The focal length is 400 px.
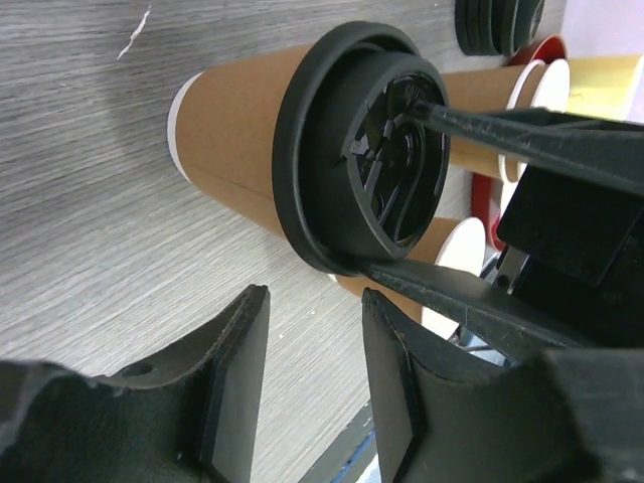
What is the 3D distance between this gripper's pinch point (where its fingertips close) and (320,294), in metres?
0.159

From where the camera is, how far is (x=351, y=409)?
0.408 meters

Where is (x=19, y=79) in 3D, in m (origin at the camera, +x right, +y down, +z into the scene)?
(-0.104, -0.056, 0.134)

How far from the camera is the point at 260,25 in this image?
0.200 meters

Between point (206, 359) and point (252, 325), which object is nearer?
point (206, 359)

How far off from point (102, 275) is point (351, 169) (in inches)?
5.07

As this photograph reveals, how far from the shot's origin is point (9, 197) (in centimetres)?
14.1

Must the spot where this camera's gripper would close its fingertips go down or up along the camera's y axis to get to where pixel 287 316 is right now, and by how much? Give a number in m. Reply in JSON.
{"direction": "down", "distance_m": 0.034}

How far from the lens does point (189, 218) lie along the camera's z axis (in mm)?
201

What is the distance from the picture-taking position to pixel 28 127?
14.0 centimetres

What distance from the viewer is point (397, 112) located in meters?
0.130

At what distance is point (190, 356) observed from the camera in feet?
0.262

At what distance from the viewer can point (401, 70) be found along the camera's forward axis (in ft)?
0.384

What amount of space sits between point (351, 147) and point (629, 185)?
87 mm

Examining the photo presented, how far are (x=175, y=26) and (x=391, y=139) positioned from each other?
110 millimetres

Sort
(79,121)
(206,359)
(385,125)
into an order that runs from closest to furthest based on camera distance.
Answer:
(206,359) < (385,125) < (79,121)

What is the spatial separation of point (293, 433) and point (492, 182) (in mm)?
346

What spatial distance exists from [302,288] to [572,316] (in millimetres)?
174

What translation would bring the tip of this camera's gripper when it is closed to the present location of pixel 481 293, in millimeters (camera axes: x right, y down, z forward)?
(64, 1, 2)

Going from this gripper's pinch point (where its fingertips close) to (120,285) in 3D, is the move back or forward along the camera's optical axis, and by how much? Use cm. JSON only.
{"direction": "forward", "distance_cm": 3.3}

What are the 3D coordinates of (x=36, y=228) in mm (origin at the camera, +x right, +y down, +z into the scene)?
(-110, -6, 150)

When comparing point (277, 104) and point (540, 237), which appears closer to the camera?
point (277, 104)

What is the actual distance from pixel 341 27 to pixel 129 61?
96 millimetres

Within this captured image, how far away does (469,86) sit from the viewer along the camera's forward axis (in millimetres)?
281

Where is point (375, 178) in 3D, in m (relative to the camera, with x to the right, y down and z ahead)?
(0.018, -0.022, 0.133)

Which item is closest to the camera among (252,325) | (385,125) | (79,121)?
(252,325)

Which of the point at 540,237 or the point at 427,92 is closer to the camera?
the point at 427,92
